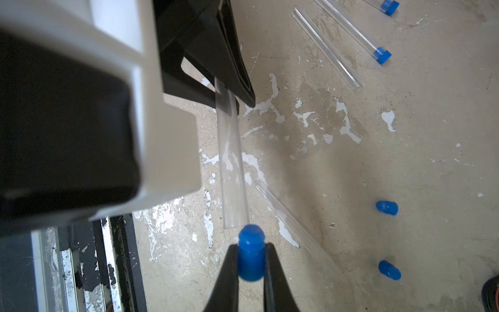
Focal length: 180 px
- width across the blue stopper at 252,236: 0.5 inches
